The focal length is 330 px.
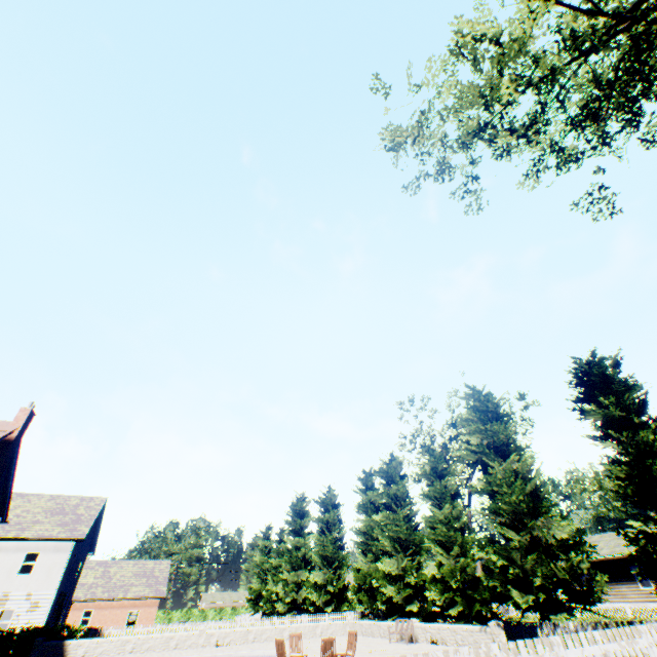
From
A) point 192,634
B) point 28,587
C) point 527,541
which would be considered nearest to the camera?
point 527,541

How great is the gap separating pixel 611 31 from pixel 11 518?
48300 millimetres

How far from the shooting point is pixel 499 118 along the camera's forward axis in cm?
1307

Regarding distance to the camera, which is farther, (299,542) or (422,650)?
(299,542)

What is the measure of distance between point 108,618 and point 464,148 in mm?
59412

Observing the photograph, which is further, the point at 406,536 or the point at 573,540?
the point at 406,536

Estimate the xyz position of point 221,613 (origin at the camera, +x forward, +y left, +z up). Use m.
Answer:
(76.38, 24.94, -66.23)

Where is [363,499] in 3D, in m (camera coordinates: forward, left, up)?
(31.00, -3.34, -16.13)

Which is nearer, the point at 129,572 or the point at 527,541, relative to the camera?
the point at 527,541

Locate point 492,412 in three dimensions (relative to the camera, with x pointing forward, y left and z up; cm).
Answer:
(2183, -1088, -556)

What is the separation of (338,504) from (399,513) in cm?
1260

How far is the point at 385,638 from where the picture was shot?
21.4 metres

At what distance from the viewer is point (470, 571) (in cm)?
2022

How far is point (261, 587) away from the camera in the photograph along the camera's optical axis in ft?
158

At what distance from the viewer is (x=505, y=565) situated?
16859 millimetres

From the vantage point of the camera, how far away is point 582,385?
17.5 m

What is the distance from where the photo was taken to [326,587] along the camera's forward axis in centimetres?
3144

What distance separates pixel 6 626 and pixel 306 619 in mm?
27970

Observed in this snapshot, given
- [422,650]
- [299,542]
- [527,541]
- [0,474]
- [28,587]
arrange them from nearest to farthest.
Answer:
1. [422,650]
2. [527,541]
3. [0,474]
4. [28,587]
5. [299,542]

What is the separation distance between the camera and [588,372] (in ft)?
56.4

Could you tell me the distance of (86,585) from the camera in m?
41.4

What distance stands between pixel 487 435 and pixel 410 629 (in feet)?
39.2

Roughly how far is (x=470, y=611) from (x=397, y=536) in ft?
22.3
